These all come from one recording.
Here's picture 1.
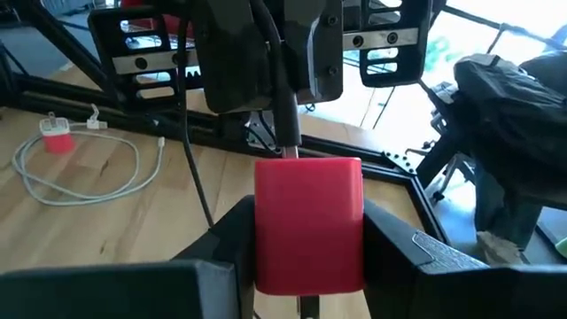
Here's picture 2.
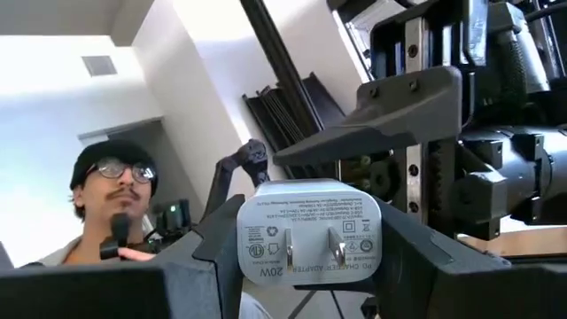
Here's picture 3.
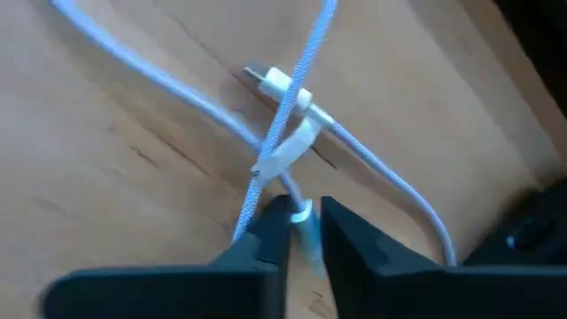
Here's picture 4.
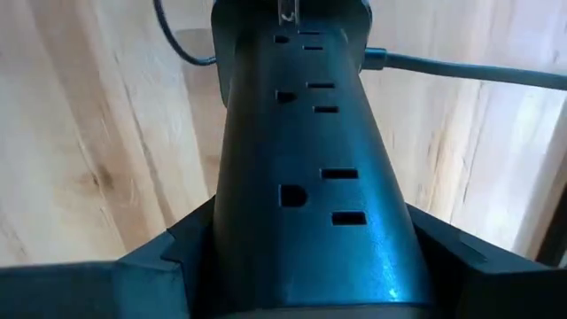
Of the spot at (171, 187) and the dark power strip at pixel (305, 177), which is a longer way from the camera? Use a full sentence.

In terms of distance to the camera, between the spot at (171, 187) and the dark power strip at pixel (305, 177) the larger belongs to the spot at (171, 187).

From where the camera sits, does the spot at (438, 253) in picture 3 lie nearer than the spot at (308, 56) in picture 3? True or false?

false

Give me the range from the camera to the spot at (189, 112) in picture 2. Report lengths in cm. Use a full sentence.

The spot at (189, 112) in picture 2 appears at a camera distance of 284.0 centimeters.

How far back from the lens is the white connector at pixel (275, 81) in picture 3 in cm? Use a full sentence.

The range from the camera to the white connector at pixel (275, 81) in picture 3 is 8.4 centimeters.

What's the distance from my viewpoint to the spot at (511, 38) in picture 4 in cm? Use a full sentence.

The spot at (511, 38) in picture 4 sits 20.1 centimeters from the camera.

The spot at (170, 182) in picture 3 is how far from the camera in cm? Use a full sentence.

The spot at (170, 182) in picture 3 appears at a camera distance of 8.9 centimeters.

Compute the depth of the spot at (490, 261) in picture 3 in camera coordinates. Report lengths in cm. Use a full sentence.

From where the picture was taken, the spot at (490, 261) in picture 3 is about 11.9 centimeters away.

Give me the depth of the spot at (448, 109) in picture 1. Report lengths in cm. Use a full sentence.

In camera coordinates, the spot at (448, 109) in picture 1 has a depth of 105.5 centimeters.

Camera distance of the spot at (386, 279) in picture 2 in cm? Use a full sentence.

The distance between the lens and the spot at (386, 279) in picture 2 is 8.8 centimeters.

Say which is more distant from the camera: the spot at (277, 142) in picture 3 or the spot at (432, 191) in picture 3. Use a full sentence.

Between the spot at (432, 191) in picture 3 and the spot at (277, 142) in picture 3, the one that lies farther from the camera is the spot at (432, 191) in picture 3.

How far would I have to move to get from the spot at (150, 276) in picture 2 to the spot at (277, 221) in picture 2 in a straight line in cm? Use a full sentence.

The distance separating the spot at (150, 276) in picture 2 and the spot at (277, 221) in picture 2 is roughly 4.8 centimeters.

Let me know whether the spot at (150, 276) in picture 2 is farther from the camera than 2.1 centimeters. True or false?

true

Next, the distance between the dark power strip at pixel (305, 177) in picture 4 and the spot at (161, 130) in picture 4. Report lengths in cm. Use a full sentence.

A string stretched from the dark power strip at pixel (305, 177) in picture 4 to the spot at (161, 130) in picture 4 would measure 17.5 centimeters.

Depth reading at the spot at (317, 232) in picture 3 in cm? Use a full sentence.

The camera depth at the spot at (317, 232) in picture 3 is 10.2 centimeters.

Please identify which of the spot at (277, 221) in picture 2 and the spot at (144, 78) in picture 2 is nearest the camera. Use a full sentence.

Looking at the spot at (277, 221) in picture 2 and the spot at (144, 78) in picture 2, what sits nearer the lens is the spot at (277, 221) in picture 2.

